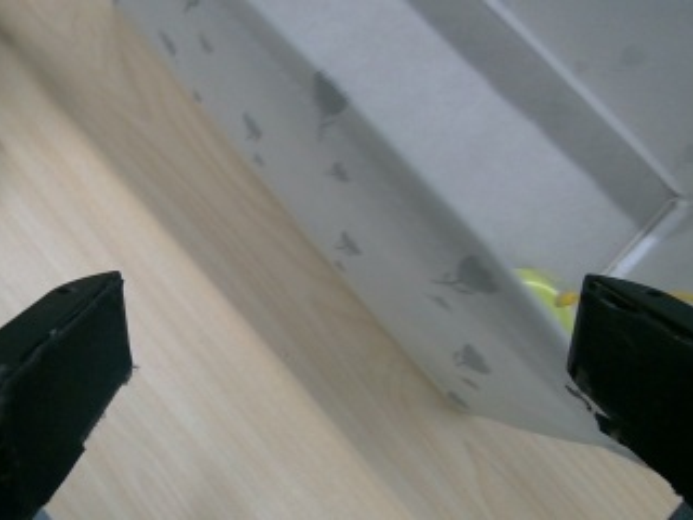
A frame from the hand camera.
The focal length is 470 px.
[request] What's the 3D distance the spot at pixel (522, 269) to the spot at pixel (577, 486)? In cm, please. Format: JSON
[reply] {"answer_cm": 17}
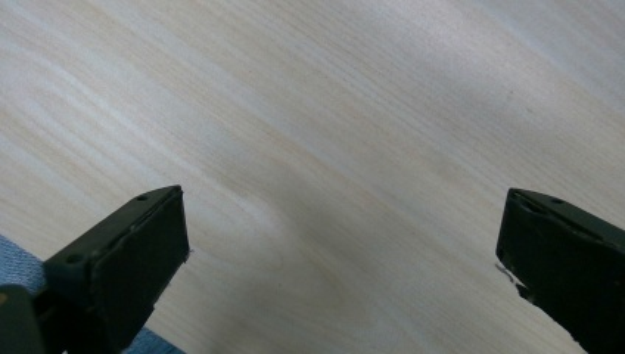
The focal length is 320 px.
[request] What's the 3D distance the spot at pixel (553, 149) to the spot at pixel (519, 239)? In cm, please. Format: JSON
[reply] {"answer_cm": 7}
